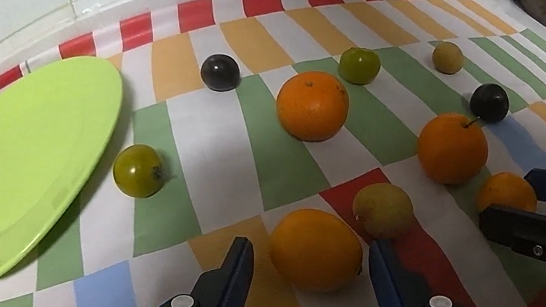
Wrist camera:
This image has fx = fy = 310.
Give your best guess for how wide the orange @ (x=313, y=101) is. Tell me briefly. The orange @ (x=313, y=101) is roughly 3.9 cm across.
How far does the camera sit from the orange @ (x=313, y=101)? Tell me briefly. The orange @ (x=313, y=101) appears at a camera distance of 15.9 cm.
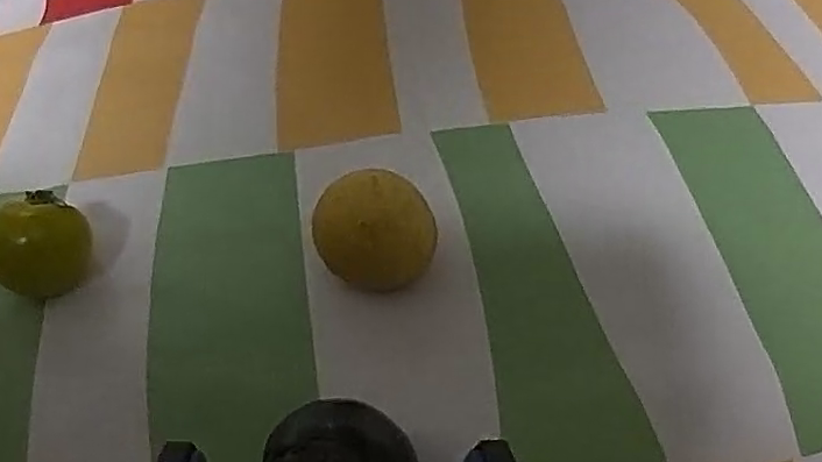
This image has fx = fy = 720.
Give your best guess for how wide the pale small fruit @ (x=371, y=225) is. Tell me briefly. The pale small fruit @ (x=371, y=225) is roughly 2.8 cm across.
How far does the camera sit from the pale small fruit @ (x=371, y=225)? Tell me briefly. The pale small fruit @ (x=371, y=225) appears at a camera distance of 15.9 cm.
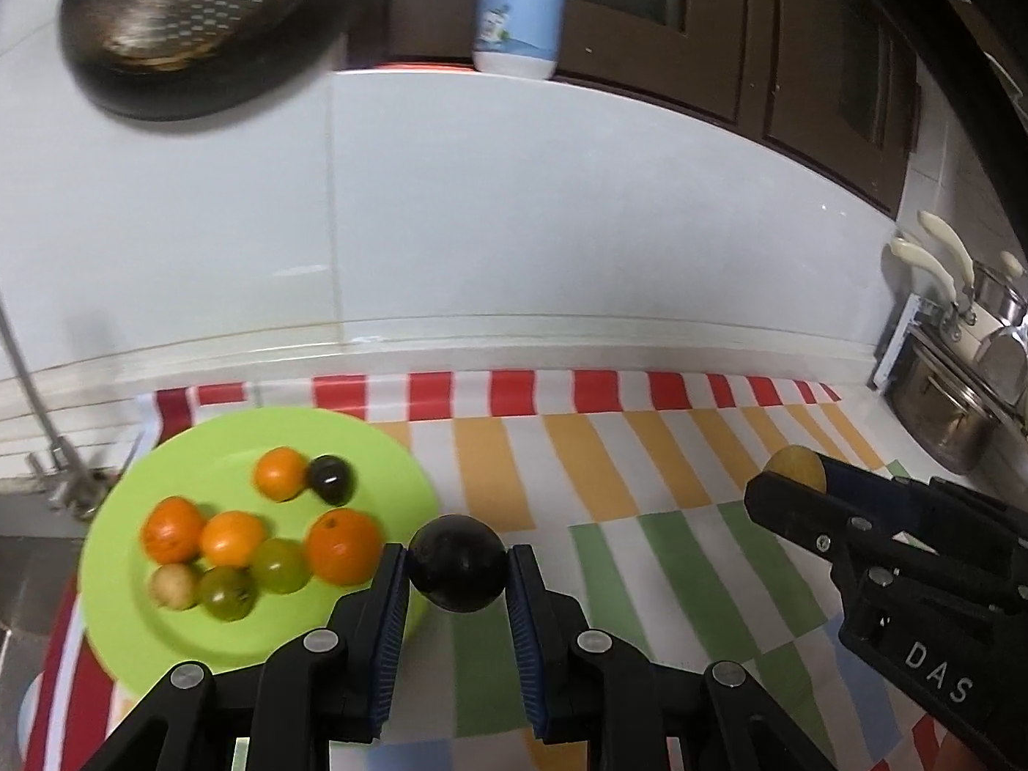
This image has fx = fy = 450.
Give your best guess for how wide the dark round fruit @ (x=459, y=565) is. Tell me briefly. The dark round fruit @ (x=459, y=565) is roughly 2.8 cm across.
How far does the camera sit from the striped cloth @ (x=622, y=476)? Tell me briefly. The striped cloth @ (x=622, y=476) appears at a camera distance of 30.2 cm.
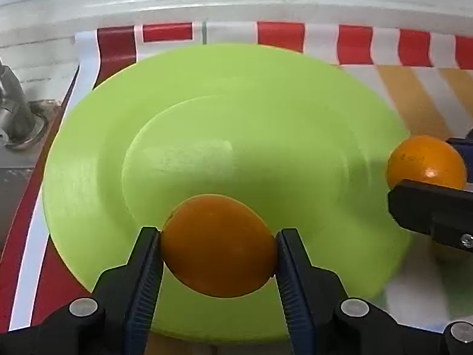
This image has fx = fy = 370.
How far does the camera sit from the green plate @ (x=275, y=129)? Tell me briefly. The green plate @ (x=275, y=129) appears at a camera distance of 24.1 cm.
